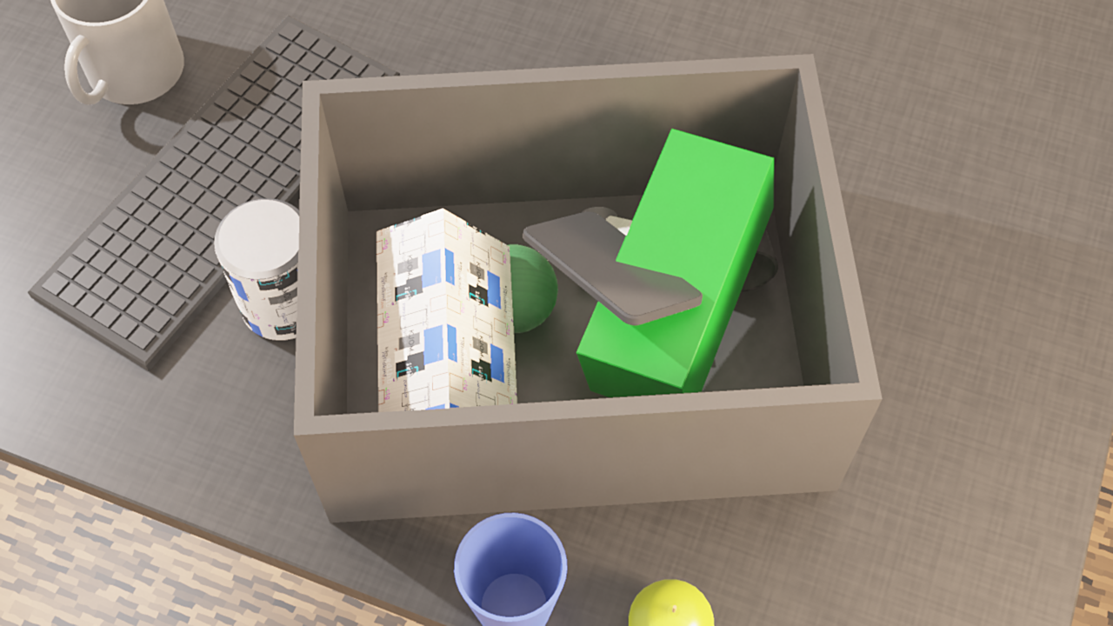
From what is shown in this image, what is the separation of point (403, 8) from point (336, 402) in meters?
0.45

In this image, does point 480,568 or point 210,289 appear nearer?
point 480,568

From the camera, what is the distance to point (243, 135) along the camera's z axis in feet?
4.05

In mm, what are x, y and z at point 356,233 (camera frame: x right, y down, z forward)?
(-174, -69, 1202)

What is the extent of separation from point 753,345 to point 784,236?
0.328 feet

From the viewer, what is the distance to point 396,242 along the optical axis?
3.434ft

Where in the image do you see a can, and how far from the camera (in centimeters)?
(263, 264), 106.2 centimeters

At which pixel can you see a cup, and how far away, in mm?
(510, 570), 1049 mm

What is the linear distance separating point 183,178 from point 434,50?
0.27 meters

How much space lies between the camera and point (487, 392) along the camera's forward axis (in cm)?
102.1

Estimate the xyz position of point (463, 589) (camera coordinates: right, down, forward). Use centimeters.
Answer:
(-6.5, 19.1, 95.3)

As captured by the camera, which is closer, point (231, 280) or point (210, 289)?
point (231, 280)

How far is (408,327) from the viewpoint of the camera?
1.02 metres

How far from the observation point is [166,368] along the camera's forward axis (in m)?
1.14

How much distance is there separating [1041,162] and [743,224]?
0.38 metres

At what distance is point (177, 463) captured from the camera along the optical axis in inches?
43.34

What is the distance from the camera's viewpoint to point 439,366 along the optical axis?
3.245ft

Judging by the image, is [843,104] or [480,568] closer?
[480,568]

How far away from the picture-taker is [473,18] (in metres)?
1.32
